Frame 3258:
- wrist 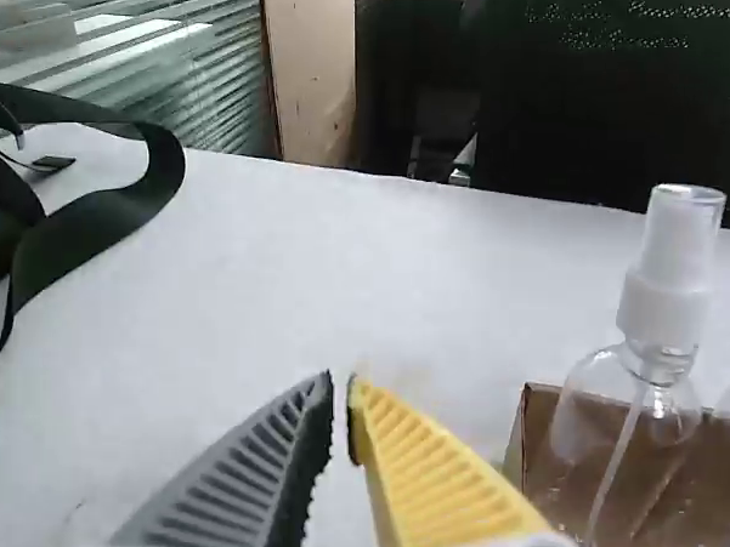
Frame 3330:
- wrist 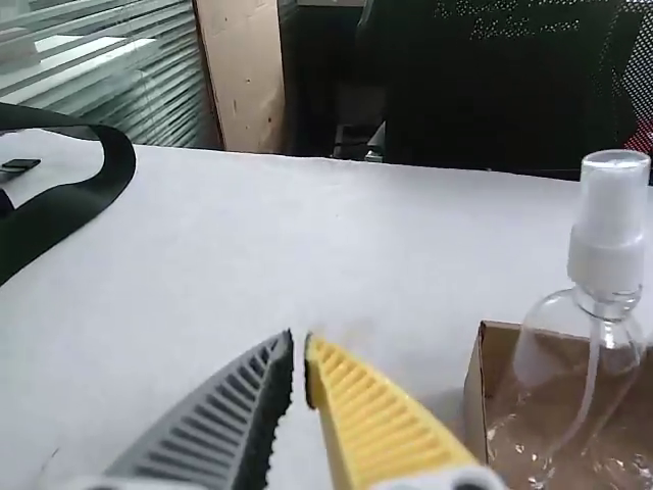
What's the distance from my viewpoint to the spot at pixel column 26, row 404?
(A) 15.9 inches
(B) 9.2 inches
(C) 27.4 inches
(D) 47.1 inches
(B) 9.2 inches
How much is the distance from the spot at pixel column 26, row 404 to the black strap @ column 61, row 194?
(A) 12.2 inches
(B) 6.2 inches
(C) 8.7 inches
(B) 6.2 inches
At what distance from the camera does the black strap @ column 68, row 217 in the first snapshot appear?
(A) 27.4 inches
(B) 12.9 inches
(B) 12.9 inches
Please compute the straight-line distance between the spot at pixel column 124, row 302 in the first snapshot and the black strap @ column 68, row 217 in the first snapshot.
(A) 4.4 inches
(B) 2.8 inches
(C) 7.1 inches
(B) 2.8 inches
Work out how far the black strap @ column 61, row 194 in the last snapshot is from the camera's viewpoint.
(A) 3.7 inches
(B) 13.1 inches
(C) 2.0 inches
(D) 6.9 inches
(B) 13.1 inches
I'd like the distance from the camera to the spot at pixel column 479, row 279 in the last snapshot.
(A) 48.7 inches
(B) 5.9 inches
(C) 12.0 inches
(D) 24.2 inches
(C) 12.0 inches
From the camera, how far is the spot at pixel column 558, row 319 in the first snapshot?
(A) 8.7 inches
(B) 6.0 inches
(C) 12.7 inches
(C) 12.7 inches
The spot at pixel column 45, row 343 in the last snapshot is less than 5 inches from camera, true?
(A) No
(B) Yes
(A) No
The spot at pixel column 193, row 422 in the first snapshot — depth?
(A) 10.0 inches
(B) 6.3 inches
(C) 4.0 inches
(A) 10.0 inches
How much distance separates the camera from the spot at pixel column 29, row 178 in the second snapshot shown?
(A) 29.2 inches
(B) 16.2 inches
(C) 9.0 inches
(B) 16.2 inches
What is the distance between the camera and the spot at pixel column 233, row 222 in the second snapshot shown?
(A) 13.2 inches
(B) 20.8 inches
(A) 13.2 inches
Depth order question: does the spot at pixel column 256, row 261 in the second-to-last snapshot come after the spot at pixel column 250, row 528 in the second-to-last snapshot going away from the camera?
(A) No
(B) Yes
(B) Yes
